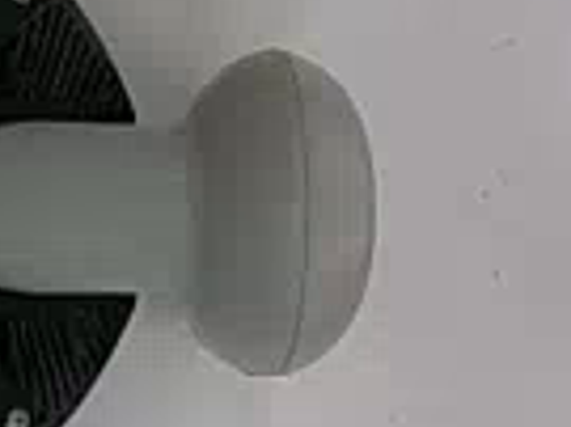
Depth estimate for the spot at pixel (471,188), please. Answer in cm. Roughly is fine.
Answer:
33
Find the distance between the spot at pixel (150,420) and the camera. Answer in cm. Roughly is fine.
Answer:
24
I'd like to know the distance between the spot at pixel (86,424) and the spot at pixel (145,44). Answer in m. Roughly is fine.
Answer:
0.10
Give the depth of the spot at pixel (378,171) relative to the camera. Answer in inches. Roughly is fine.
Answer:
12
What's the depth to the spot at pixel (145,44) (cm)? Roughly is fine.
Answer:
24
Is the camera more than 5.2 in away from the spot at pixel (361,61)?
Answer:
yes
